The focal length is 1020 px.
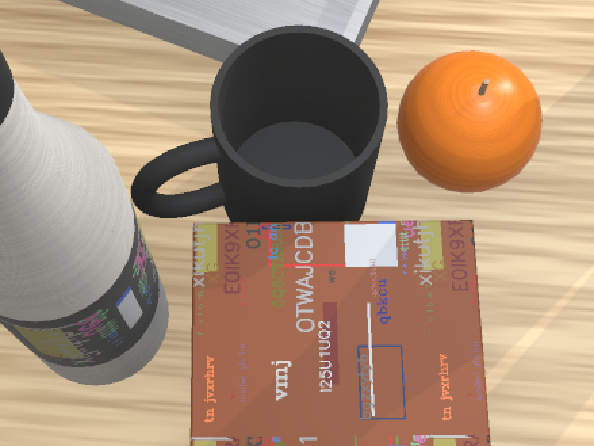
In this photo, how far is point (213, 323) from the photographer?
372 millimetres

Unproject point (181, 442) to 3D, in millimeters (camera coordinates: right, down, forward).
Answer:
(-47, 90, 417)

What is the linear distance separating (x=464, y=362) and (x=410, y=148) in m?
0.099

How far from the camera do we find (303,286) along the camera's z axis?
0.377 m

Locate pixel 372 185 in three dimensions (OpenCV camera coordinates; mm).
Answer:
(34, -17, 455)

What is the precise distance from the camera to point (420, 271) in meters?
0.380

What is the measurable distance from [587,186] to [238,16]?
0.580ft

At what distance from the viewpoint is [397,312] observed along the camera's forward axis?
0.375m

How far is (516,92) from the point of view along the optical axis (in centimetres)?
41.3

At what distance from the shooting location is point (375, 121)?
39.1cm

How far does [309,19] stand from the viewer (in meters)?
0.478

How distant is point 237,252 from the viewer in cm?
38.1

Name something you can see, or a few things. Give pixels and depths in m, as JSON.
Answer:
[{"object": "bottle", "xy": [16, 195], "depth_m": 0.258}, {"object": "mug", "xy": [282, 130], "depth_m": 0.459}]
